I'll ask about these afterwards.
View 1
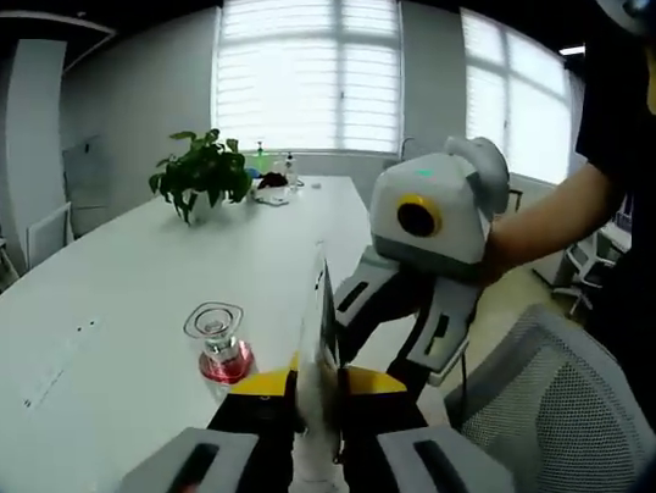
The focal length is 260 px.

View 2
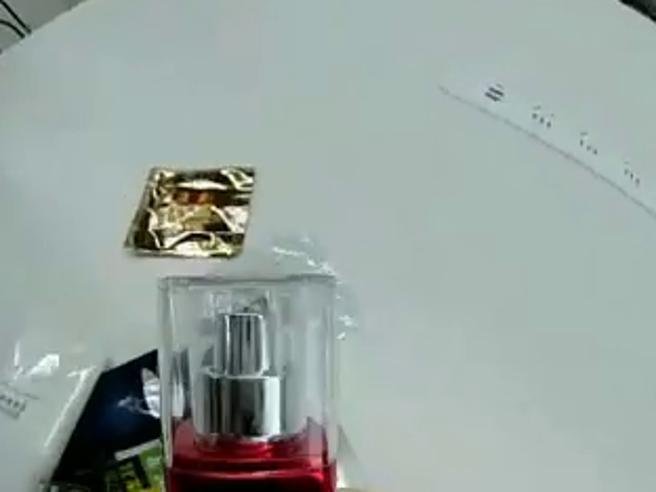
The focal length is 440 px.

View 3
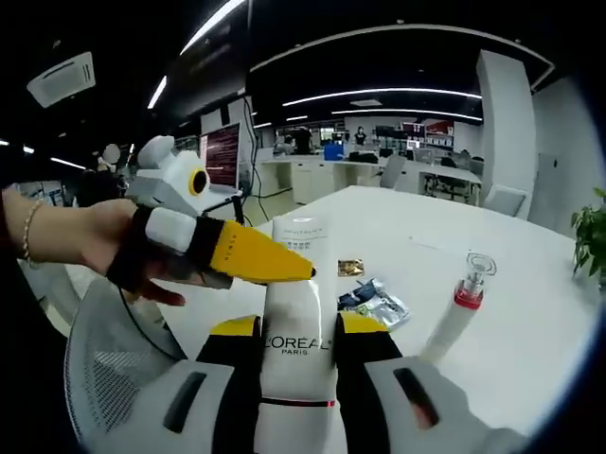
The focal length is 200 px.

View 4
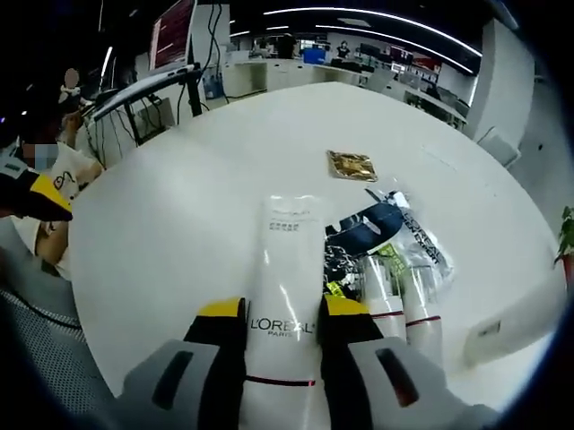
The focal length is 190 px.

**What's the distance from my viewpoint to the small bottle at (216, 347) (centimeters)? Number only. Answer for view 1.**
15.5

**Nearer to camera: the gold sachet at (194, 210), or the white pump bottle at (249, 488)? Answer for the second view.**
white pump bottle

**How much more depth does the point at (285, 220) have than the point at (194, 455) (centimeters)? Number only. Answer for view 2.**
15.9

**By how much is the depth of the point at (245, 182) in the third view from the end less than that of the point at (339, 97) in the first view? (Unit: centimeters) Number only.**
182.3

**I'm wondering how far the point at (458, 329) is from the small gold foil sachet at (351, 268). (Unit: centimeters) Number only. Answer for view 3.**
29.9

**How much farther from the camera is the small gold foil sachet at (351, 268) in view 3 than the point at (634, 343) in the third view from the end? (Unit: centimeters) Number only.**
24.1

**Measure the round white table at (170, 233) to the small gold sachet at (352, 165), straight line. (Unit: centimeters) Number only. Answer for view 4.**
23.4

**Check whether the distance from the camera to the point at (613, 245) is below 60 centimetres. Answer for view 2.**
Yes

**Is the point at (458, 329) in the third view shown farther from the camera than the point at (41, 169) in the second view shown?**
No

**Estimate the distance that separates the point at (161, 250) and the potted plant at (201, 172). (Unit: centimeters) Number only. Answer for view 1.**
27.7

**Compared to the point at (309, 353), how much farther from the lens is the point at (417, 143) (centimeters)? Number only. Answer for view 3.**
416.4

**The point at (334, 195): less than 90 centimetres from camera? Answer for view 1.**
No

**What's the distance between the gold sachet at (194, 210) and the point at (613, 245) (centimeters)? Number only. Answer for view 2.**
26.1

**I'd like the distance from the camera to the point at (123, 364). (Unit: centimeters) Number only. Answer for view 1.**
26.7

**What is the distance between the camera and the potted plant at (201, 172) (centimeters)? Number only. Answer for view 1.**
72.9

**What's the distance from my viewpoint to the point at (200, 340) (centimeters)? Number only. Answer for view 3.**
27.2

